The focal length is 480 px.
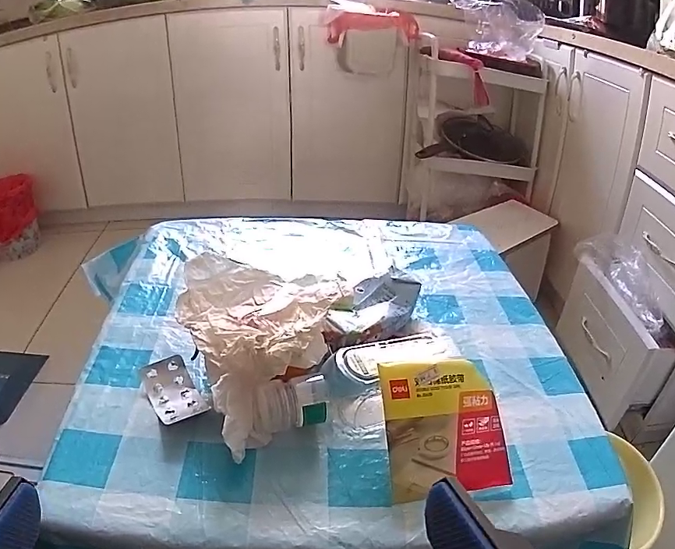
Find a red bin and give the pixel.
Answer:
(5,215)

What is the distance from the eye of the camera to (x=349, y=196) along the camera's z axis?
65.42 inches

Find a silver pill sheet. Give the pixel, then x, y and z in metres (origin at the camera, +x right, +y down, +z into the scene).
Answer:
(175, 391), at (-0.143, 0.103, 0.402)

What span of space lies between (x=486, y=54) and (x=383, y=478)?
1226mm

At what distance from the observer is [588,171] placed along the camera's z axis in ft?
3.663

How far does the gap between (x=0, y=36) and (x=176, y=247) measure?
1.314 metres

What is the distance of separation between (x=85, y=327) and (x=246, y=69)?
0.916 m

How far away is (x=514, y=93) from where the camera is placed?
4.751 feet

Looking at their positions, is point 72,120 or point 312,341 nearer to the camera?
point 312,341

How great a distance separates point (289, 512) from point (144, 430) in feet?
0.468

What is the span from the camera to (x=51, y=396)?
0.905 metres

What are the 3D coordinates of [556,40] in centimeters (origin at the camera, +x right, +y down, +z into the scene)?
(65.4, -67.1, 115.4)

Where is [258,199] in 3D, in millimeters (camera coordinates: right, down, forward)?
(-266, -263, 1643)

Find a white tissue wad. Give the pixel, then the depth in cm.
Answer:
[244,402], 35.3 cm

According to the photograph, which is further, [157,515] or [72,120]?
[72,120]

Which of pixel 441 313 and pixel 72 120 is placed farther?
pixel 72 120

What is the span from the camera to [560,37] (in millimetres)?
1134

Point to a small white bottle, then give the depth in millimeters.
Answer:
[296, 404], 352 millimeters

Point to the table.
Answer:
(530,340)

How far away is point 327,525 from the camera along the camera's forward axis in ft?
0.986

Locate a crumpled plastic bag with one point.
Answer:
(257,301)

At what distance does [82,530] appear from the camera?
266 millimetres

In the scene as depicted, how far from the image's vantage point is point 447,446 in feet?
1.105
